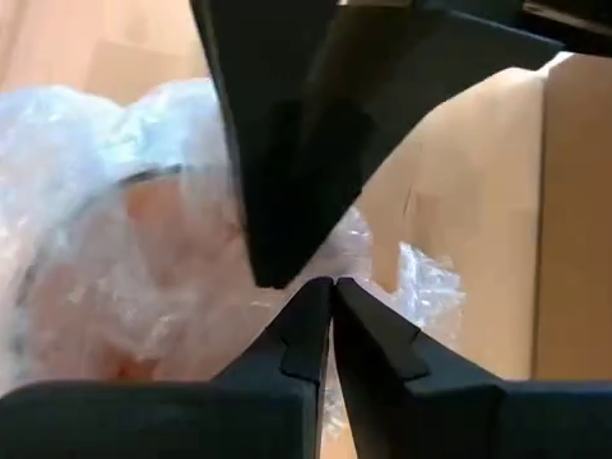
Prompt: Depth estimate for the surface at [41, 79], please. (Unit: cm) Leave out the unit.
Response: 19.8

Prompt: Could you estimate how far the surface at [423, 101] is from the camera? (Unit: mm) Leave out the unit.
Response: 72

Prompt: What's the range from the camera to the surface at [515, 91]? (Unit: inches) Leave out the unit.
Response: 9.7

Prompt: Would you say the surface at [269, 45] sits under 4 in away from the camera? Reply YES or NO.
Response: YES

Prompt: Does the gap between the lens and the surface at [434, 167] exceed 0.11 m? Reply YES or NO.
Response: YES

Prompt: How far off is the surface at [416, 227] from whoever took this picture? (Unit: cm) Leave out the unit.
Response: 23.2

